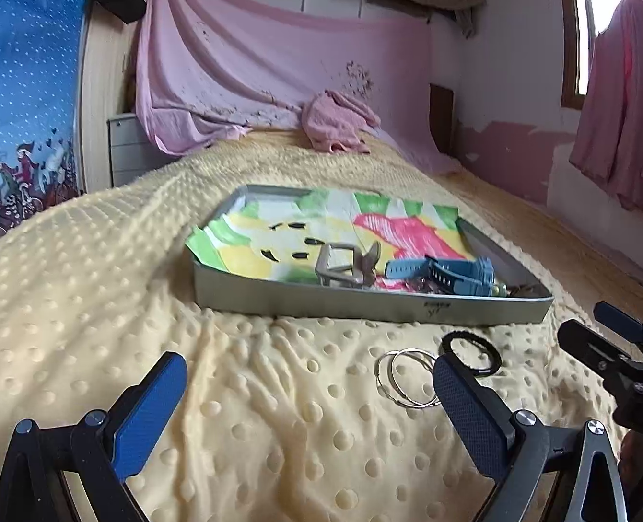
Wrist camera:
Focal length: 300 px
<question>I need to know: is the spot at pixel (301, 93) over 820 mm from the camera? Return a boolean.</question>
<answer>true</answer>
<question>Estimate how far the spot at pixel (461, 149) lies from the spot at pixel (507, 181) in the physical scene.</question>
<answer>~467 mm</answer>
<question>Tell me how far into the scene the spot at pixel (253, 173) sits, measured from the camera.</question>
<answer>~555 mm</answer>
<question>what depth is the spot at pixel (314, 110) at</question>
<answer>~1160 mm</answer>
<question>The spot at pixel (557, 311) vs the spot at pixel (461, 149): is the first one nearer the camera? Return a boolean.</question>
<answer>true</answer>
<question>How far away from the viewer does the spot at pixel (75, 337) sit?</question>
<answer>~133 mm</answer>
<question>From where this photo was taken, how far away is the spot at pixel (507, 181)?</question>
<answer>~1237 mm</answer>
